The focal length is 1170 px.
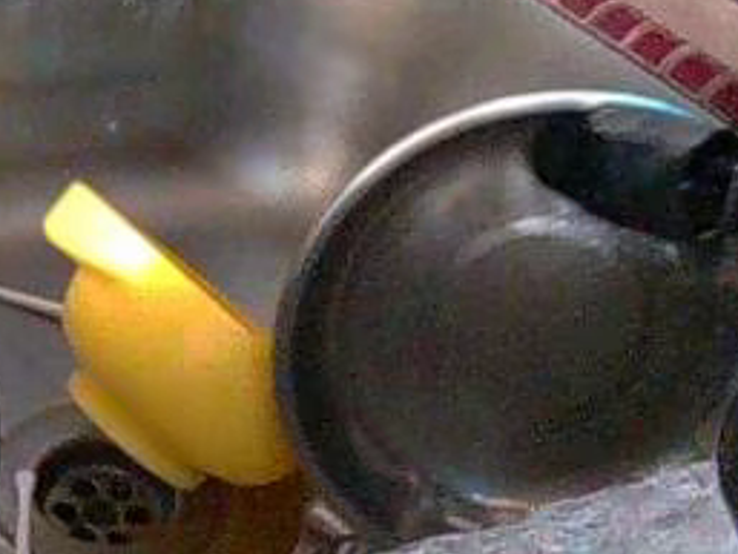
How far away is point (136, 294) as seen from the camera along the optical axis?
357 millimetres

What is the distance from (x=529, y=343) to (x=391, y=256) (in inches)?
1.95

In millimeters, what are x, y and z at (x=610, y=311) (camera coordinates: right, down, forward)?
(71, 11, 348)

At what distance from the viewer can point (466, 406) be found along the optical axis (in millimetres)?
360

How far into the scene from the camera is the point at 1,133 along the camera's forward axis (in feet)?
1.478

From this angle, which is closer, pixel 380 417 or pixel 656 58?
pixel 380 417

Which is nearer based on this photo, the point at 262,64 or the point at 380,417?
the point at 380,417

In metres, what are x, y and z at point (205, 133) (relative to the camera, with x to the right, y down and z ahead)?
(-0.073, -0.063, 0.509)

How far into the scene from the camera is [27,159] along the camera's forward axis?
464 millimetres

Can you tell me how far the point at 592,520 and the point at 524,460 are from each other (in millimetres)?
181

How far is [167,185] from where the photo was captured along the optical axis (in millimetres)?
505

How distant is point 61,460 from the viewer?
15.31 inches

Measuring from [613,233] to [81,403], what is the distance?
17.6cm

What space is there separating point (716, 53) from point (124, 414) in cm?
25.2

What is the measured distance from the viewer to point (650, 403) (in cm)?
34.5

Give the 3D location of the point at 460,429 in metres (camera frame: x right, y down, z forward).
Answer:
(0.028, 0.048, 0.361)

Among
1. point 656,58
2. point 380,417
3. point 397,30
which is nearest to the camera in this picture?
point 380,417

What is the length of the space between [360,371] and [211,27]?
0.620 feet

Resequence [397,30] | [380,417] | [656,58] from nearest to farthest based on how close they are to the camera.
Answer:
[380,417] → [656,58] → [397,30]

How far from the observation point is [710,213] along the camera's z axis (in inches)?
11.33

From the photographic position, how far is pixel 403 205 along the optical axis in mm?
345

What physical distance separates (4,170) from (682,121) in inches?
10.88
